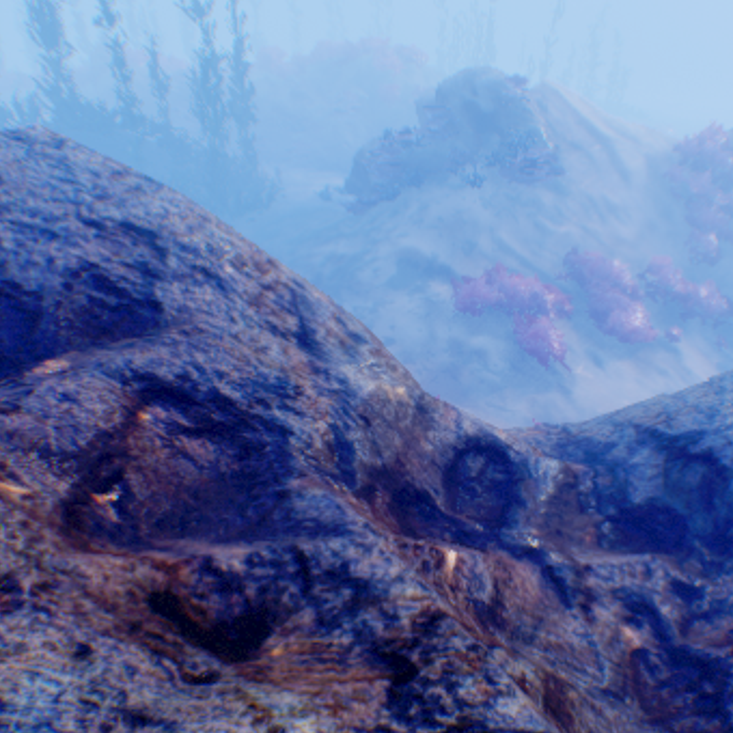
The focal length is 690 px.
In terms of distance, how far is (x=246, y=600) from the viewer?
3.21m

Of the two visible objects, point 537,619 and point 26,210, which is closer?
point 537,619

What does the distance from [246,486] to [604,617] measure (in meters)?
2.48

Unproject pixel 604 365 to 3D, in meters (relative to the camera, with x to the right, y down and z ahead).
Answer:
(5.05, -0.01, 13.91)

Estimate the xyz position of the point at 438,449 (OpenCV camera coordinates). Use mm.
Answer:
(576, 644, 5224)

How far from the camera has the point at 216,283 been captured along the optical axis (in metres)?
4.78

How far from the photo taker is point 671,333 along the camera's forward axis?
14905 millimetres

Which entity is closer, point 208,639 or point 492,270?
point 208,639

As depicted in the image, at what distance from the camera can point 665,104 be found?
180ft

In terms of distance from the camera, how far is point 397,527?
432 centimetres

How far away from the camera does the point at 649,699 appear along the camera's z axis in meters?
4.06

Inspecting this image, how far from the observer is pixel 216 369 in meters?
4.33

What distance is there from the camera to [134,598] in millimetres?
3017

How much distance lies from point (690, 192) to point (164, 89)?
53.3ft

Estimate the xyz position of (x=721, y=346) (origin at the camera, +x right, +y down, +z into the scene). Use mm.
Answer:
(8608, -497, 15582)

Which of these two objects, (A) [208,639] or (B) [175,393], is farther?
(B) [175,393]

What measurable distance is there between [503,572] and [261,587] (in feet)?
5.25

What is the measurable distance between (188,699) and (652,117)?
53.3 metres

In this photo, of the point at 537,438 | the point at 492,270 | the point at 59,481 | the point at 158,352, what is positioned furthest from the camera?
the point at 492,270

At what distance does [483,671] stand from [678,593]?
8.80ft

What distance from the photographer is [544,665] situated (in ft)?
12.1

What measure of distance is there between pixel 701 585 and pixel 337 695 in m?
3.55

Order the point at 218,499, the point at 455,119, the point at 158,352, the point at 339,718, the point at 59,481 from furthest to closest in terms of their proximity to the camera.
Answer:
the point at 455,119 → the point at 158,352 → the point at 218,499 → the point at 59,481 → the point at 339,718
